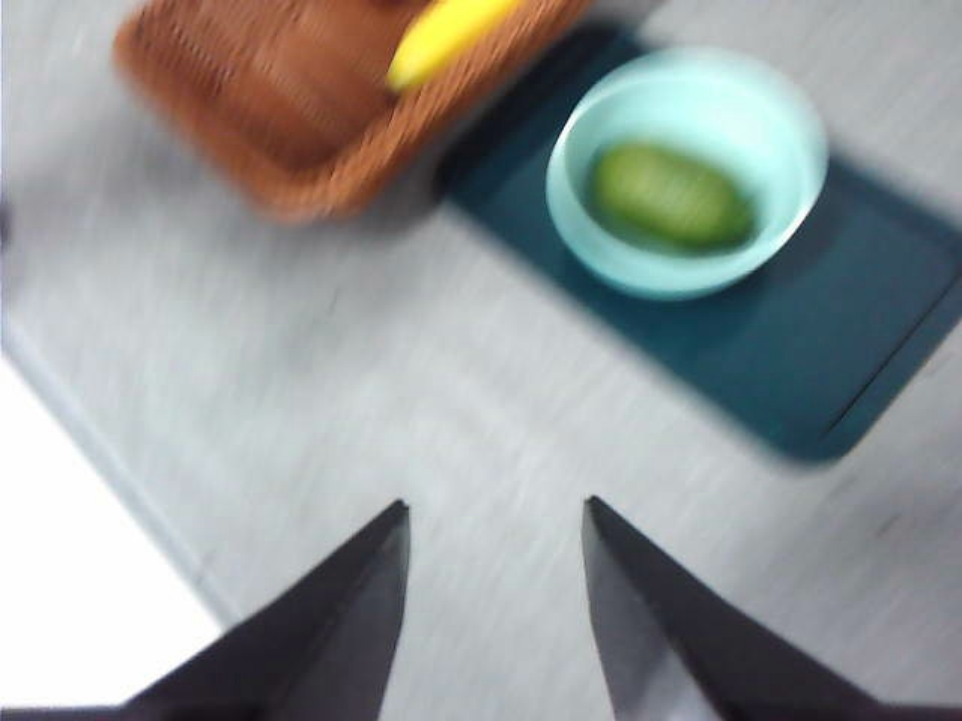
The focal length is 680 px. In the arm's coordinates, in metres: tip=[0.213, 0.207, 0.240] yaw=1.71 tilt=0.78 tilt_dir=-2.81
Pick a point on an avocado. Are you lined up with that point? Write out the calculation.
Avocado: at (672, 197)
Going straight down, the gripper lands at: (575, 591)
Error right in the image ≈ 0.057 m
Error up in the image ≈ 0.176 m
Image right, in the arm's axes = (cos(yaw), sin(yaw)) = (cos(1.71), sin(1.71)) = (-0.139, 0.990)
Image up, in the arm's axes = (-sin(yaw), cos(yaw)) = (-0.990, -0.139)
Move = error right × image right + error up × image up = 0.057 × (-0.139, 0.990) + 0.176 × (-0.990, -0.139) = (-0.182, 0.032) m
Goal = tip + move = (0.213, 0.207) + (-0.182, 0.032) = (0.031, 0.239) m
Distance to move = √((-0.182)² + 0.032²) = 0.185 m
Lined up (within 0.02 m)? 0.185 ≥ 0.02, so no
